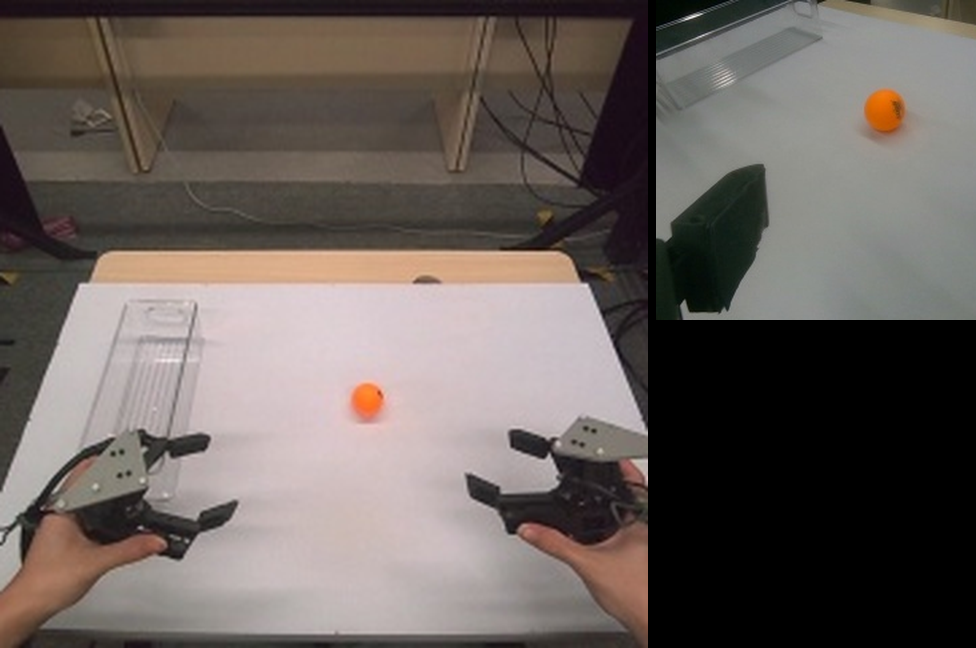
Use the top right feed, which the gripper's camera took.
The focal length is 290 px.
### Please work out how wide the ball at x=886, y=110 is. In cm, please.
roughly 3.8cm

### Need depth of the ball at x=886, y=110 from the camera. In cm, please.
roughly 27.3cm

